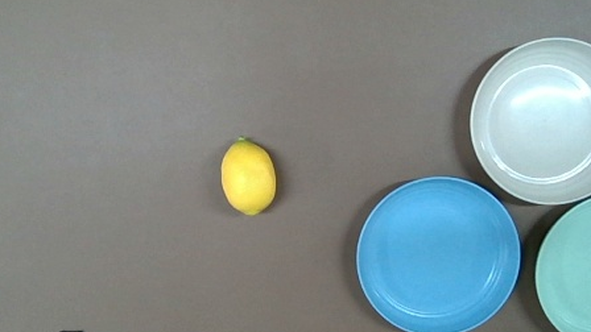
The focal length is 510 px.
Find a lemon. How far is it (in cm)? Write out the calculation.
Location: (248, 178)
Edges: (248, 140), (248, 214)
Apparent size = 214 - 140 = 74 px
Real size ≈ 8.7 cm
Distance = focal length · real size / apparent size = 510 · 8.7 / 74 = 60.0 cm
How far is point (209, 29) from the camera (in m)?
0.631
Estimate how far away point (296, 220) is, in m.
0.646
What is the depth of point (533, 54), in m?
0.604
